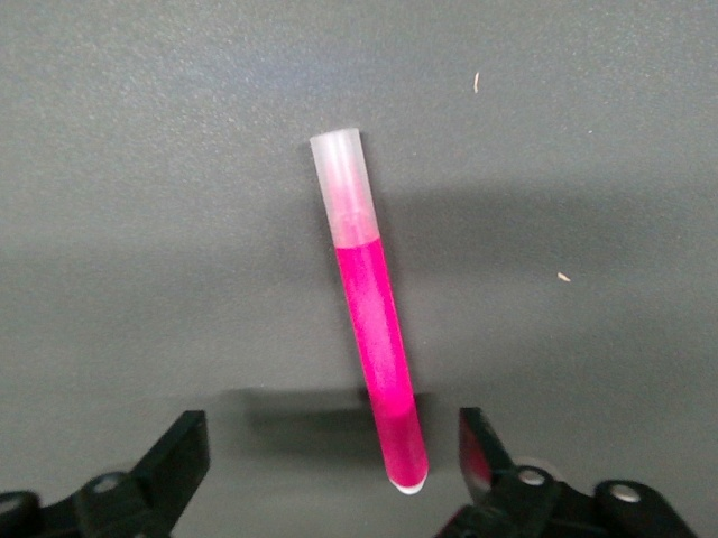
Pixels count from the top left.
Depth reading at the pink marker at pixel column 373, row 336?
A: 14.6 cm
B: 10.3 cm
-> A
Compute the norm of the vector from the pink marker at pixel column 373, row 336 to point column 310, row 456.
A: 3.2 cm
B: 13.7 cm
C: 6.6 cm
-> C
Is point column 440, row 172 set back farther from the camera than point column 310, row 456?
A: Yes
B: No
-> B
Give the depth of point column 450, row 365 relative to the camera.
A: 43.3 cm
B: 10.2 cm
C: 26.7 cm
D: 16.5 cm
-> D
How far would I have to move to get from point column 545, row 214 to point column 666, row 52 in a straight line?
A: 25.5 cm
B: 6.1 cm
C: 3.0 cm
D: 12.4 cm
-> B
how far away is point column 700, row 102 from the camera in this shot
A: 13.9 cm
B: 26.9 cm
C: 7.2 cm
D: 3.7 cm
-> A
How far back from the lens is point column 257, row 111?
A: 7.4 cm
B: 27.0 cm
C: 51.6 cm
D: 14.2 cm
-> D
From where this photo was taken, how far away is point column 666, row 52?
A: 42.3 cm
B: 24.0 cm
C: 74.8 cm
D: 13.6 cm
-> D
